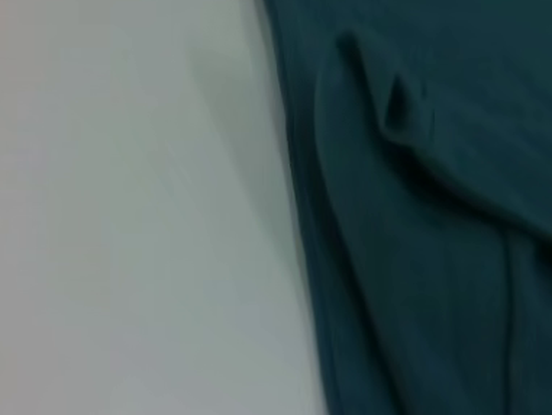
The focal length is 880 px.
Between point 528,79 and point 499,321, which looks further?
point 528,79

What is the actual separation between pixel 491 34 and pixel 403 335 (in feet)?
0.537

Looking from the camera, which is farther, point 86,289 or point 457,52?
point 457,52

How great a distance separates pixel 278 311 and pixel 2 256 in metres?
0.077

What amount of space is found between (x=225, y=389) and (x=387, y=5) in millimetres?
189

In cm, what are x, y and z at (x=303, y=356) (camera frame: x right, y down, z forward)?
(0.8, 4.1, 24.5)

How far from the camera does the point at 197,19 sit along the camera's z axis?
0.318 m

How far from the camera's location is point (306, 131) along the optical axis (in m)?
0.298

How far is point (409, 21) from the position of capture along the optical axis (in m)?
0.353

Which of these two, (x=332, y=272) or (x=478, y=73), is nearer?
(x=332, y=272)

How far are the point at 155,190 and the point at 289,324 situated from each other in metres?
0.057

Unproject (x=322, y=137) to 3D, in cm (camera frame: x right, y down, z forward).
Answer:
(1.6, -2.4, 29.5)

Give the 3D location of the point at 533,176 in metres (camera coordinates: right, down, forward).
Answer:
(0.092, -0.011, 0.314)

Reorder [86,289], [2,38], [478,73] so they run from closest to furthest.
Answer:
[86,289] < [2,38] < [478,73]

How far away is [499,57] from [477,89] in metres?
0.026

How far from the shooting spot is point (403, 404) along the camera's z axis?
0.791 ft

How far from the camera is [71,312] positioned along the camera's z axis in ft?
0.760

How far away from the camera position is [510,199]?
0.302m

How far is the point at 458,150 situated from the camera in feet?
1.021

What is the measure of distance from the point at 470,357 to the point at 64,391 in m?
0.114

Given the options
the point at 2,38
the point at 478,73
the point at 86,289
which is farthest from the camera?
the point at 478,73

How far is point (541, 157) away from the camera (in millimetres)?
323

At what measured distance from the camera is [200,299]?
9.67 inches
